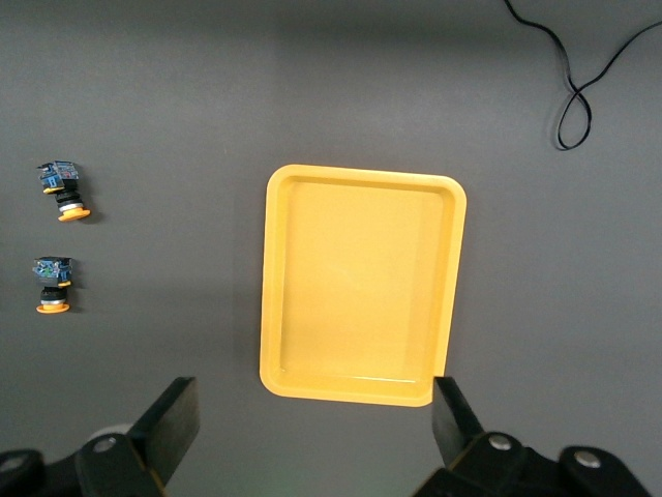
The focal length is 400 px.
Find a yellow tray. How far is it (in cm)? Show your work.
Pixel: (362, 243)
Edge pixels: (350, 401), (368, 171)
Apparent size = √((368 − 350)² + (401 − 171)²) = 231 px
True size ≈ 33.1 cm
Distance from the camera = focal length × true size / apparent size = 400 × 33.1 / 231 = 57.3 cm
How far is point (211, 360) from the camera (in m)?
0.61
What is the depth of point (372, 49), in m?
0.52
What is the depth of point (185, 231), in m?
0.57
